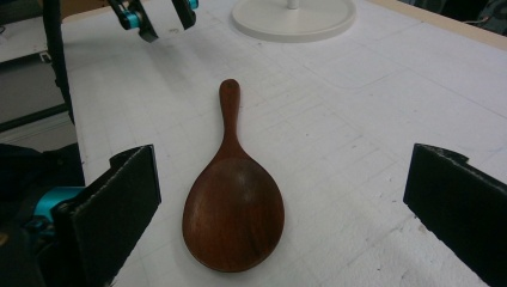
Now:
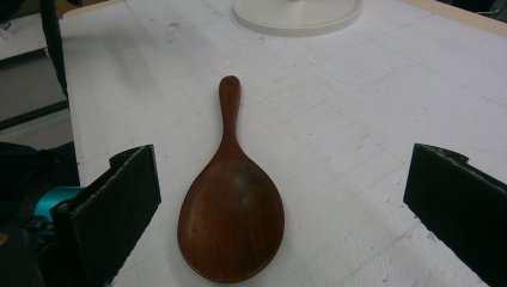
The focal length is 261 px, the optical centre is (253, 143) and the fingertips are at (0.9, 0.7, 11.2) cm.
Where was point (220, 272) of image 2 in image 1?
[224, 262]
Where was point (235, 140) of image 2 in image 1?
[235, 140]
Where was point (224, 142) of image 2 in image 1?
[225, 142]
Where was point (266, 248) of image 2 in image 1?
[267, 240]
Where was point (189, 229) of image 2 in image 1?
[193, 223]
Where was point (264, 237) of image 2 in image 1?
[265, 230]
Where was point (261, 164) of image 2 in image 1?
[261, 162]
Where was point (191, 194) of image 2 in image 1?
[195, 190]
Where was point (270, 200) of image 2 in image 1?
[271, 196]
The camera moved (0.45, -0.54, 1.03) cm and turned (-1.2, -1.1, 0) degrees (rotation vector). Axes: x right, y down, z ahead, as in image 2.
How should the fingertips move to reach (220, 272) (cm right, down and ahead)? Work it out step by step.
Same point in image 1: (224, 262)
Lens distortion: small
With the camera's turn undone = (224, 262) rotated by (1.2, 1.1, 0) degrees = (229, 255)
Parallax in y = 255 - 272 = -17 px
Pixels from centre = 255 - 143 = 112 px
Depth = (focal length × move down - pixels from centre × move ahead) / parallax = (261 × (-0.54) - 112 × 1.03) / (-17) = (-140.94 - 115.36) / (-17) = -256.3 / (-17) = 15.1 cm
Right of the camera = (x - centre x) × depth / focal length = (220 - 253) × 15.1 / 261 = -1.9 cm
Down from the camera = (y - centre y) × depth / focal length = (272 - 143) × 15.1 / 261 = 7.5 cm
Offset = (right, down, depth) - fingertips = (-1.9, 7.5, 15.1) - (0.9, 0.7, 11.2) = (-2.8, 6.8, 3.9) cm
Between the fingers? no
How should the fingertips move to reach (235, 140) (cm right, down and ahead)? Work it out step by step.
Same point in image 1: (235, 140)
Lens distortion: small
With the camera's turn undone = (235, 140) rotated by (1.2, 1.1, 0) degrees = (240, 135)
Parallax in x = 240 - 235 = 5 px, too small to triangulate
Depth by eye ≈ 22.5 cm
Right of the camera = (x - centre x) × depth / focal length = (235 - 253) × 22.5 / 261 = -1.6 cm
Down from the camera = (y - centre y) × depth / focal length = (140 - 143) × 22.5 / 261 = -0.3 cm
Offset = (right, down, depth) - fingertips = (-1.6, -0.3, 22.5) - (0.9, 0.7, 11.2) = (-2.5, -1.0, 11.3) cm
Between the fingers? no
